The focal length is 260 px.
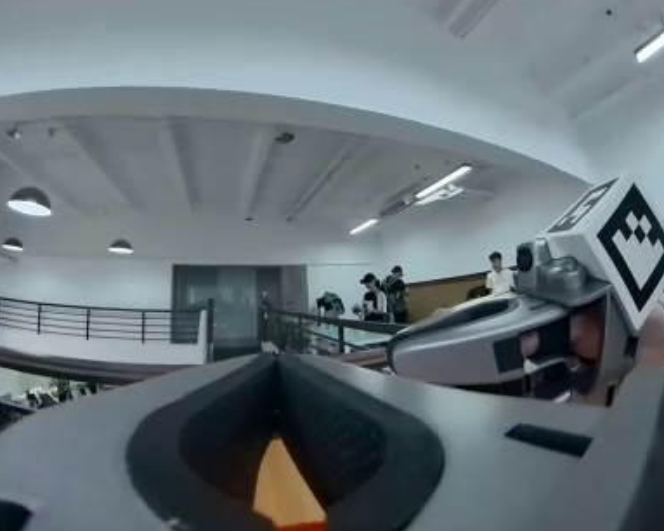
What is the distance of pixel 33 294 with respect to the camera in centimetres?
364.3

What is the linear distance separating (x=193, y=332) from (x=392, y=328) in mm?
5464

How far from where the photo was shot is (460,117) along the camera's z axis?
1.610 m

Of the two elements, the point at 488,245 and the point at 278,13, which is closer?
the point at 278,13

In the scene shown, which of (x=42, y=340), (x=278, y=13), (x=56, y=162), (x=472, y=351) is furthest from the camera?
(x=42, y=340)

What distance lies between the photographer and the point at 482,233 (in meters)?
5.137

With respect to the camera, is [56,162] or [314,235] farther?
[314,235]

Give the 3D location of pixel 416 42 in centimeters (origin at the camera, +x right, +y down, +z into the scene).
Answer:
(75.4, -167.8, 163.0)

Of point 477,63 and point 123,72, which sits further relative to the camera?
point 477,63

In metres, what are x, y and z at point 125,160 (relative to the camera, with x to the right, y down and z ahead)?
(-3.375, -1.691, 3.265)

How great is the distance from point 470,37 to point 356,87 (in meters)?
1.993

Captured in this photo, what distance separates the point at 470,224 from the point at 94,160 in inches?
279.14

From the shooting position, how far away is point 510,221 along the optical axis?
4.631 metres

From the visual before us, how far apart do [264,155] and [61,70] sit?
3285 mm

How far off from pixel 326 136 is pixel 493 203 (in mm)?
3561

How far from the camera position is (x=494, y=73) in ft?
6.819

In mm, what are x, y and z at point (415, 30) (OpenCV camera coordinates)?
(786, -1855, 1661)

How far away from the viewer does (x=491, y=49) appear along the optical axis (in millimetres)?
2168

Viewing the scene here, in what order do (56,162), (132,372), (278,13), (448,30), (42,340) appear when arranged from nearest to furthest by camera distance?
(132,372), (278,13), (448,30), (56,162), (42,340)

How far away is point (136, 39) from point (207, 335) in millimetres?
5267

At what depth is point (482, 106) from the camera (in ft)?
5.899

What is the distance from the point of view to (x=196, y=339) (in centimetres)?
584.1

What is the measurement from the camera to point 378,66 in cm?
138.2
